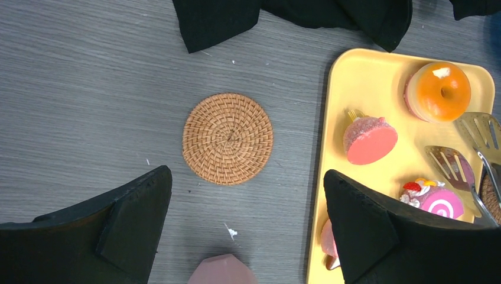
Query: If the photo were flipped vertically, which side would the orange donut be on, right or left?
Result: right
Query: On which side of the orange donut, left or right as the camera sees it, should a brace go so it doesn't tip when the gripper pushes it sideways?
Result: right
